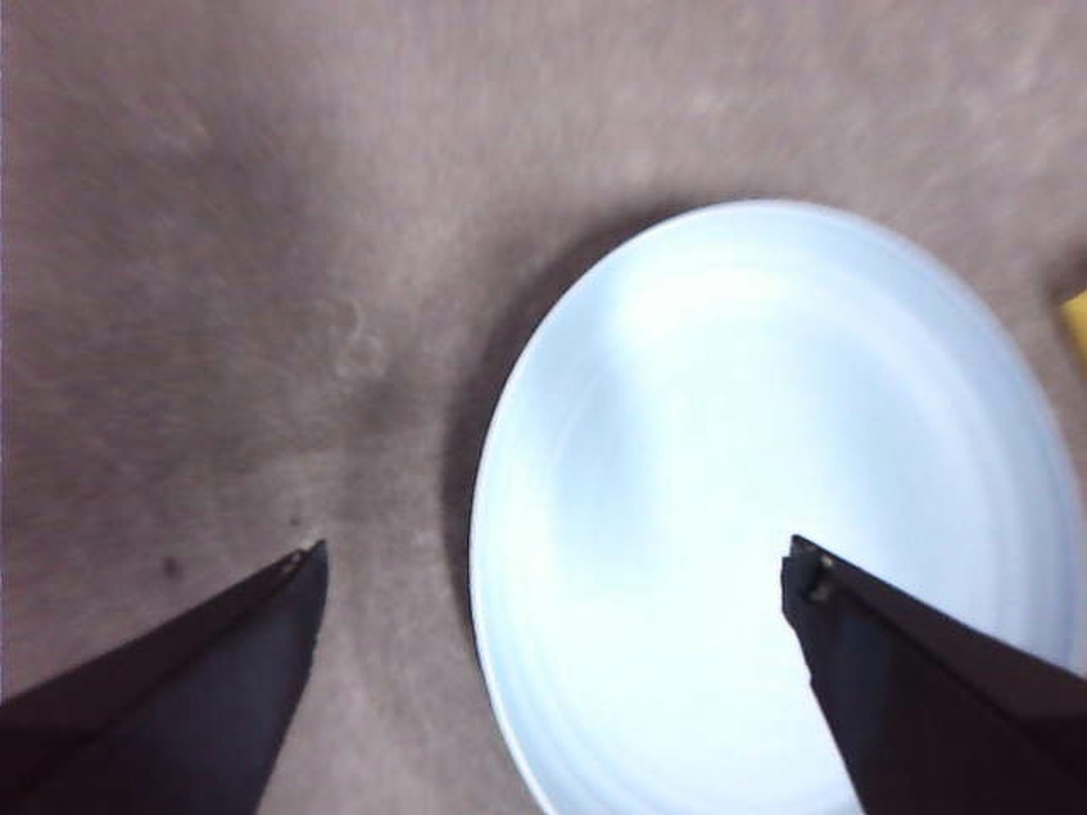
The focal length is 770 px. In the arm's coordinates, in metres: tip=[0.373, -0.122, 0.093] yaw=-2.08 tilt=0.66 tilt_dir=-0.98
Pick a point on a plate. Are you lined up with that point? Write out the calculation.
Plate: at (768, 372)
Where the gripper would land if it went straight down: (459, 572)
Error right in the picture ~ 0.097 m
Error up in the picture ~ 0.062 m
Picture right, in the arm's axes = (cos(yaw), sin(yaw)) = (cos(-2.08), sin(-2.08)) = (-0.487, -0.873)
Picture up, in the arm's axes = (-sin(yaw), cos(yaw)) = (0.873, -0.487)
Move = error right * picture right + error up * picture up = 0.097 * (-0.487, -0.873) + 0.062 * (0.873, -0.487) = (0.007, -0.115) m
Target = tip + move = (0.373, -0.122) + (0.007, -0.115) = (0.380, -0.237) m
Length of the move = sqrt(0.007**2 + (-0.115)**2) = 0.115 m
Lined up (within 0.02 m)? 0.115 >= 0.02, so no
